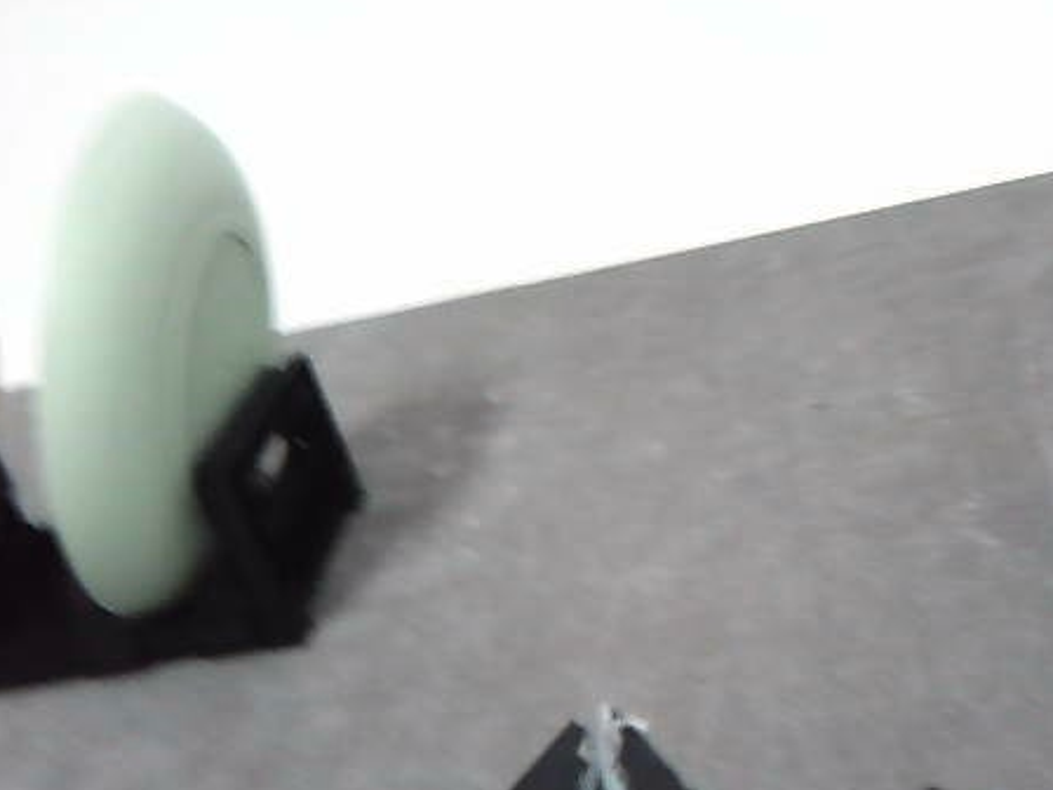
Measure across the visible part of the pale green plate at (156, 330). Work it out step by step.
True size ~ 18.2 cm
Edge pixels: (135, 611), (180, 110)
Size in the image = sqrt((180 - 135)**2 + (611 - 110)**2) = 503 px
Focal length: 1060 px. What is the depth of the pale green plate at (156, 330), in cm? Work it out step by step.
Distance = focal length * true size / size in the image = 1060 * 18.2 / 503 = 38.4 cm
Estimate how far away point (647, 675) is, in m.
0.36
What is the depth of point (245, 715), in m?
0.39
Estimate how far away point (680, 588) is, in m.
0.39
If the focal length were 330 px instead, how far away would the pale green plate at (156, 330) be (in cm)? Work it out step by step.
Distance = focal length * true size / size in the image = 330 * 18.2 / 503 = 11.9 cm
